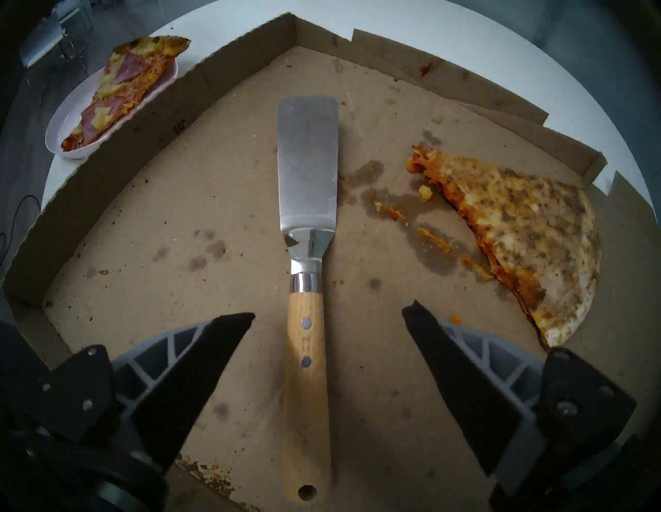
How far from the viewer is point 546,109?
0.293 m

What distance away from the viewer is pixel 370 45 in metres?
0.265

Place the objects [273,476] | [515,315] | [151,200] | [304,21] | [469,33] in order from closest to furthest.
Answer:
[273,476] → [515,315] → [151,200] → [304,21] → [469,33]

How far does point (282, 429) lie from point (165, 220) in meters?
0.176

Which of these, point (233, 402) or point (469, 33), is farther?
point (469, 33)

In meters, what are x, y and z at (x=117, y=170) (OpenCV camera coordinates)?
(-0.179, -0.068, 0.188)

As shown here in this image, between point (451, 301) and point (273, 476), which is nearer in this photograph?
point (273, 476)

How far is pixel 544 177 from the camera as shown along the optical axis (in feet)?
0.712

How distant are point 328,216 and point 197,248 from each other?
10.2 centimetres

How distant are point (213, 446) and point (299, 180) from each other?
0.195 meters

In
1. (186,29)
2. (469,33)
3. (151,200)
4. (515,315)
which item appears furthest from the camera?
(469,33)

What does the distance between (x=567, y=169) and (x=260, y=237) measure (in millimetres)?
351

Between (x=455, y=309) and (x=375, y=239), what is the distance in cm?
7.9

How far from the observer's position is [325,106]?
8.53 inches

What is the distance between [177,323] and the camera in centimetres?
16.2

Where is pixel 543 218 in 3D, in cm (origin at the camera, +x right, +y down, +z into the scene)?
(19.0, -2.8, 19.3)

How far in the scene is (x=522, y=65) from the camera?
339 millimetres

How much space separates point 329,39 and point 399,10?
0.772ft

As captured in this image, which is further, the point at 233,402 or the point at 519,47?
the point at 519,47

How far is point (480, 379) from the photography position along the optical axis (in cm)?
6.4

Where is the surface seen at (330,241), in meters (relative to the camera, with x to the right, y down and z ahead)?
(0.003, -0.006, 0.191)

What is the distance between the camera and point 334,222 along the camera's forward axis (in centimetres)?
19.1

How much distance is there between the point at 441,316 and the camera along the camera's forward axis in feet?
0.569
